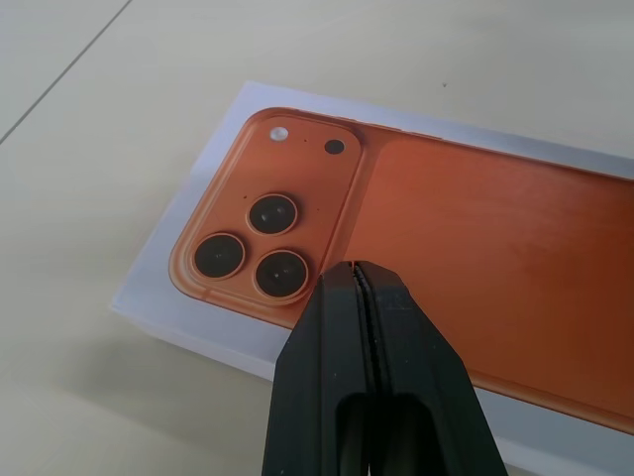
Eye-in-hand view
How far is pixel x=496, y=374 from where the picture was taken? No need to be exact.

About 4 in.

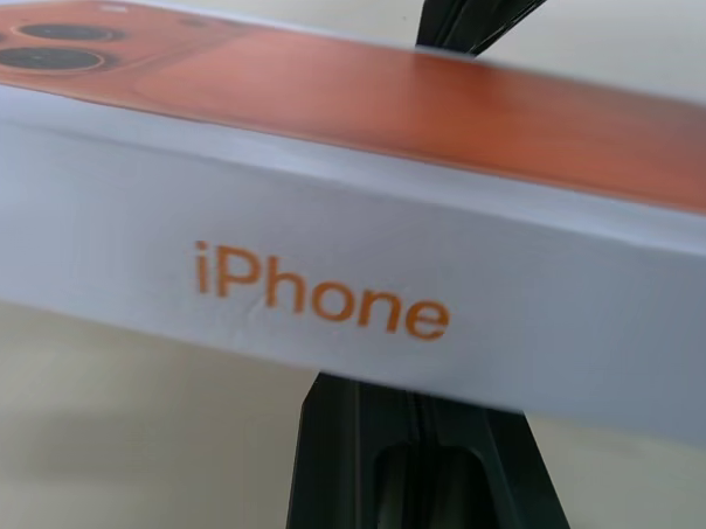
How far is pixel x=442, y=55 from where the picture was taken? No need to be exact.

About 5 in.

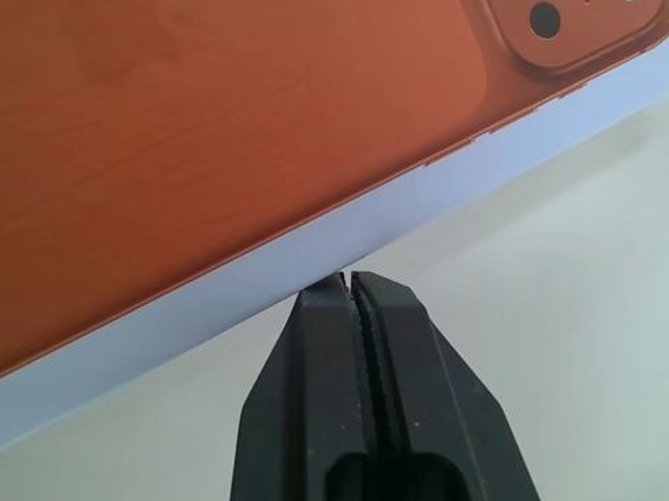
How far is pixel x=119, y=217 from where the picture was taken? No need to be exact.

About 4 in.

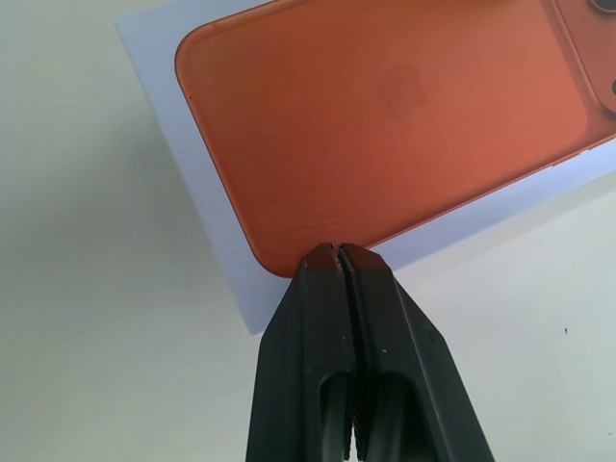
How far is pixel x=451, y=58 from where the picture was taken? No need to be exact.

About 4 in.

